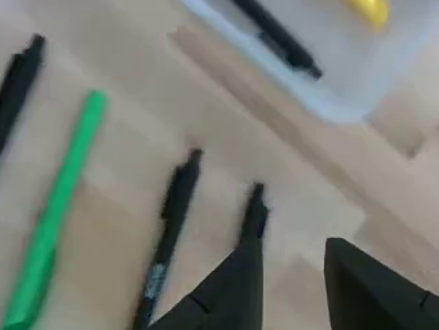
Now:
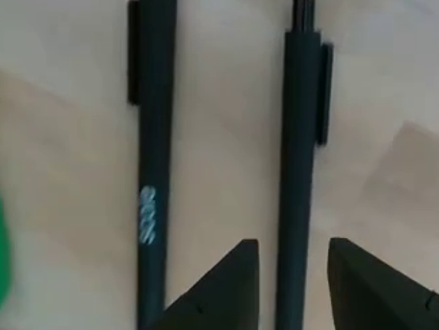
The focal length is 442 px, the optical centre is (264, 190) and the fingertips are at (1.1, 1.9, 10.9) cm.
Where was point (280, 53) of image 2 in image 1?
[244, 207]
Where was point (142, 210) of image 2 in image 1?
[151, 278]
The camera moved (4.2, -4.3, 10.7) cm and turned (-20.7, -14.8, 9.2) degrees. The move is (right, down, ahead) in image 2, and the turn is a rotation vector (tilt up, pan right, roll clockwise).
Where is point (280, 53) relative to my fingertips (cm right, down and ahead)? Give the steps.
In image 1: (244, 207)
Lens distortion: small
Without the rotation = (244, 207) rotated by (20.7, 14.8, -9.2) degrees = (352, 34)
Disparity in x = 352 − 280 = 72 px
Pixels from centre = 352 − 264 = 88 px
Depth = (focal length × move right − pixels from centre × move ahead) / disparity = (442 × 4.2 − 88 × 10.7) / 72 = (1856.4 − 941.6) / 72 = 914.8 / 72 = 12.7 cm
Right of the camera = (x − centre x) × depth / focal length = (280 − 264) × 12.7 / 442 = 0.5 cm
Down from the camera = (y − centre y) × depth / focal length = (53 − 190) × 12.7 / 442 = -3.9 cm
Offset = (right, down, depth) − fingertips = (0.5, -3.9, 12.7) − (1.1, 1.9, 10.9) = (-0.6, -5.8, 1.8) cm
Would closing now pinch that exact spot? no
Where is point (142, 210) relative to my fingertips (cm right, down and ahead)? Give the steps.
In image 1: (151, 278)
Lens distortion: small
Without the rotation = (151, 278) rotated by (20.7, 14.8, -9.2) degrees = (271, 123)
Disparity in x = 271 − 142 = 129 px
Pixels from centre = 271 − 264 = 7 px
Depth = (focal length × move right − pixels from centre × move ahead) / disparity = (442 × 4.2 − 7 × 10.7) / 129 = (1856.4 − 74.9) / 129 = 1781.5 / 129 = 13.8 cm
Right of the camera = (x − centre x) × depth / focal length = (142 − 264) × 13.8 / 442 = -3.8 cm
Down from the camera = (y − centre y) × depth / focal length = (210 − 190) × 13.8 / 442 = 0.6 cm
Offset = (right, down, depth) − fingertips = (-3.8, 0.6, 13.8) − (1.1, 1.9, 10.9) = (-4.9, -1.3, 2.9) cm
Would closing now pinch that exact spot? no
